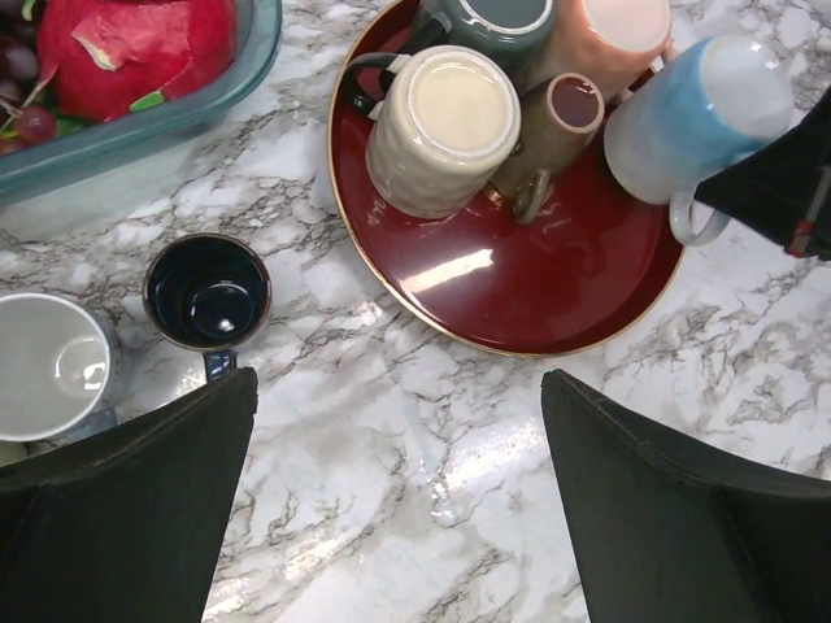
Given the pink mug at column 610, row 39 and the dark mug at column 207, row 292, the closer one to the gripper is the dark mug.
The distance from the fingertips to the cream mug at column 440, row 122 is two hundred three millimetres.
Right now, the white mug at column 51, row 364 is two hundred seventy-two millimetres from the gripper tips.
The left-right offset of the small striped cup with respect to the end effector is ninety-two millimetres to the right.
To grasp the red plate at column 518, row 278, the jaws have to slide right.
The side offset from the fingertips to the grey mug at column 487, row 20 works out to forty-nine millimetres to the right.
